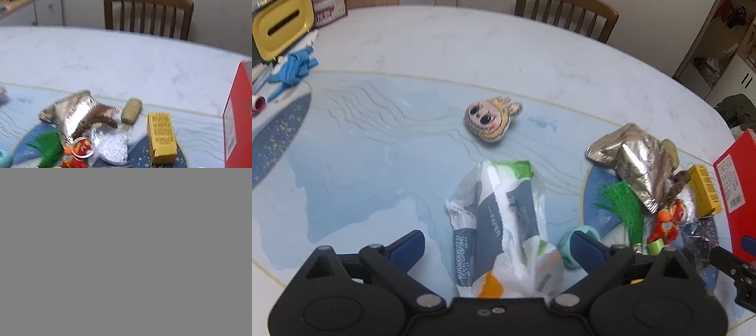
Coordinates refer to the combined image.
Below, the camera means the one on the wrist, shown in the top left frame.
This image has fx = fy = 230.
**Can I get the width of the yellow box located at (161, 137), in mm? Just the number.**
35

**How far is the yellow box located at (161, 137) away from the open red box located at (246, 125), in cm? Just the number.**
11

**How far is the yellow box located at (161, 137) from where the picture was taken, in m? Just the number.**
0.29

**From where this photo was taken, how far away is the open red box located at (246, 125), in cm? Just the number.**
24

